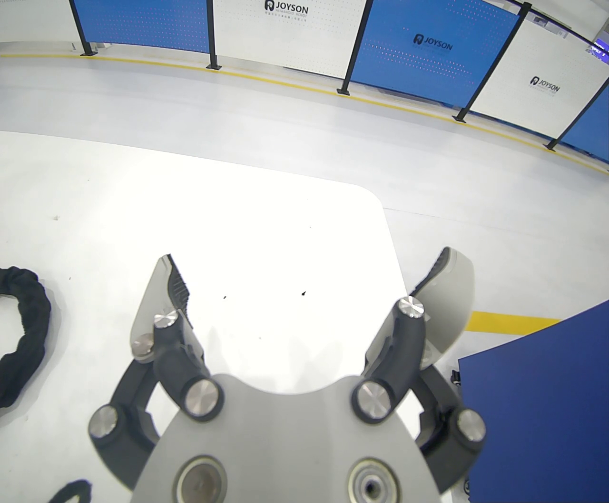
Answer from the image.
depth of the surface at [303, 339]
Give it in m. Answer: The surface at [303, 339] sits about 0.245 m away.
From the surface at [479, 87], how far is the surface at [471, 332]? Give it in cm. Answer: I get 270.1 cm.
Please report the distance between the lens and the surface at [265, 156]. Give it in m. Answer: That's 1.549 m.
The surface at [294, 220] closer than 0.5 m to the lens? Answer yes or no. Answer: Yes
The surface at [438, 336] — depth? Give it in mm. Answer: It's roughly 85 mm from the lens.
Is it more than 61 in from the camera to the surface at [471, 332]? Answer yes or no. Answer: No
